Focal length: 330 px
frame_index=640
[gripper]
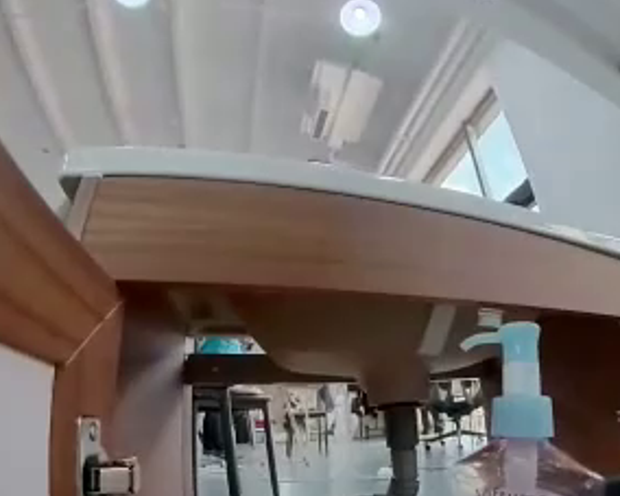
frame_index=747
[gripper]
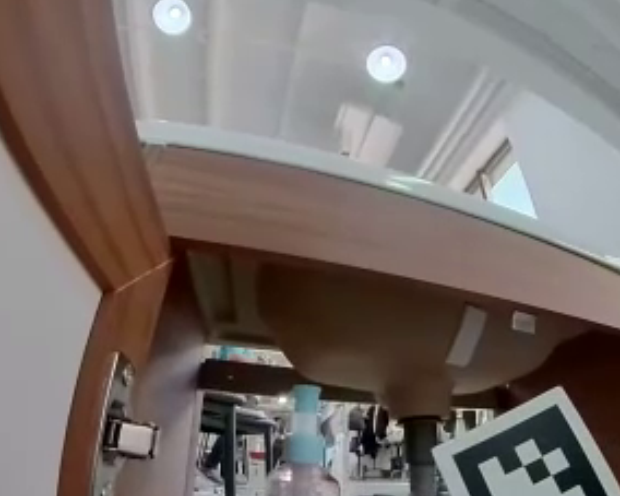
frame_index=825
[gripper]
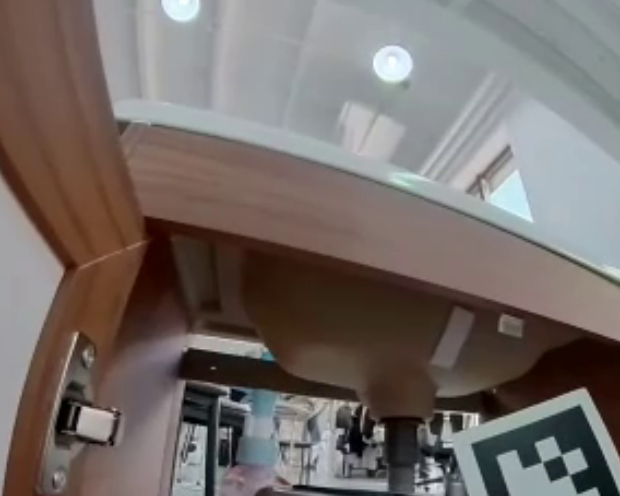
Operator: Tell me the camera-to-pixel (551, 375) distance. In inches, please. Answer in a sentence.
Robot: From the viewpoint of this photo, pixel (551, 375) is 15.4 inches away.
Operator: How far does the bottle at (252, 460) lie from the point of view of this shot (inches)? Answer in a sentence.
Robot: From the lens, the bottle at (252, 460) is about 7.3 inches away.
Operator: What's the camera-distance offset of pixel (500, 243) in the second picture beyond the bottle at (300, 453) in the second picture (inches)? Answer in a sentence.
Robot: Compared with the bottle at (300, 453) in the second picture, pixel (500, 243) in the second picture is farther from the lens by 1.7 inches.
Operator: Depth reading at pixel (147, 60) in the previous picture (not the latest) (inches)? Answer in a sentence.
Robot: Relative to the camera, pixel (147, 60) in the previous picture (not the latest) sits at a depth of 213.0 inches.
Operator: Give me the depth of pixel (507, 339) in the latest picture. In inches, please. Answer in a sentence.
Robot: Pixel (507, 339) in the latest picture appears at a camera distance of 11.2 inches.
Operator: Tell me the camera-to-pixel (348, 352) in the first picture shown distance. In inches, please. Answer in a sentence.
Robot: Relative to the camera, pixel (348, 352) in the first picture shown sits at a depth of 11.9 inches.
